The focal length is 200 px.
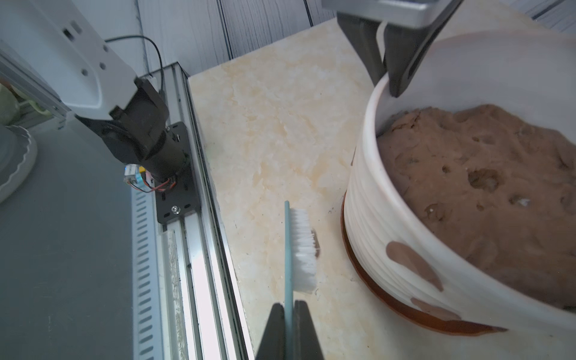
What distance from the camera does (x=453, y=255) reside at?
98mm

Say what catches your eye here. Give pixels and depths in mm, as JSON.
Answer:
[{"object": "white-bristled brush", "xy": [301, 248], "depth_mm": 107}]

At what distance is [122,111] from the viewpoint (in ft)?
0.77

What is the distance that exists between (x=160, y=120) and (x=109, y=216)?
0.653 feet

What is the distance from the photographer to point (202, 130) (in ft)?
1.32

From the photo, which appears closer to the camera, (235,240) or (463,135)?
(463,135)

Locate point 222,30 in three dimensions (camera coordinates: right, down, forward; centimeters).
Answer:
(-15.3, -36.2, 49.3)

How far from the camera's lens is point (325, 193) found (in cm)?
30.6

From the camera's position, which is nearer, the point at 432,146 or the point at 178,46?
the point at 432,146

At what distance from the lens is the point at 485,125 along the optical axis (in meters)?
0.18

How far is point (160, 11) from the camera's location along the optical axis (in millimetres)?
452

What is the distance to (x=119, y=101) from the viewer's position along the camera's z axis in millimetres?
229

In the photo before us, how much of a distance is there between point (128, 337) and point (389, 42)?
0.41 m

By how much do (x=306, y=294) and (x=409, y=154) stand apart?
19.6 centimetres

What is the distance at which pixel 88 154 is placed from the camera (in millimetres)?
421

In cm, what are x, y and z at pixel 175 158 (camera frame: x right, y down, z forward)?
(-18.0, -4.6, 33.3)

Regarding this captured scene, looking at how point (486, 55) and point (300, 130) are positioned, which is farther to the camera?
point (300, 130)

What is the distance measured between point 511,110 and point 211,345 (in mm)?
393
